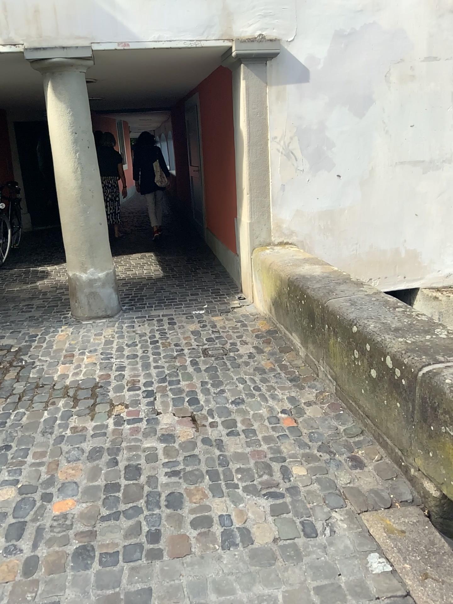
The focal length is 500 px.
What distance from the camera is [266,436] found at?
2721 millimetres

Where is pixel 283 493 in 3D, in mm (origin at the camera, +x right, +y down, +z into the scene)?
(261, 897, 2277)

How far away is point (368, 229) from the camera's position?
479cm

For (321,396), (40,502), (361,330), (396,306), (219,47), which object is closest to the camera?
(40,502)

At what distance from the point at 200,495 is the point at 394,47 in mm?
4056

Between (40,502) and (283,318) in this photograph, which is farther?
(283,318)

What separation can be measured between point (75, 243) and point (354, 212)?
2.58m

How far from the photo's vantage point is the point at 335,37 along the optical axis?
4289mm

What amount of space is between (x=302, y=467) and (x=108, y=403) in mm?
1282

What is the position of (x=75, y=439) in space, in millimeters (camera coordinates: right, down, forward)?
(-814, 779, 2727)

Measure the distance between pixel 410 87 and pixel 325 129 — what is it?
86 centimetres

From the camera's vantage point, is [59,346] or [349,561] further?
[59,346]

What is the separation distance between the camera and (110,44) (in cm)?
396

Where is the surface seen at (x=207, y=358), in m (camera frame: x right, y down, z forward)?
(-0.13, 0.47, 3.69)

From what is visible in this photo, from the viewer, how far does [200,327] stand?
4266mm

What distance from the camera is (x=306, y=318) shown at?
11.2ft

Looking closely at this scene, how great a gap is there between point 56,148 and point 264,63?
1.89 metres

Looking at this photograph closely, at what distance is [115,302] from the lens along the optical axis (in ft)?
15.6

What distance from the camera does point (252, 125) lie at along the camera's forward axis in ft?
14.4

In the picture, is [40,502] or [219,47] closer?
[40,502]

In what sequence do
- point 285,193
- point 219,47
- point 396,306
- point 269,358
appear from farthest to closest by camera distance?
point 285,193 → point 219,47 → point 269,358 → point 396,306

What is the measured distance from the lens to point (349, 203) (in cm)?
470

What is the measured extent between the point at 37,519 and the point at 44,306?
9.90 feet
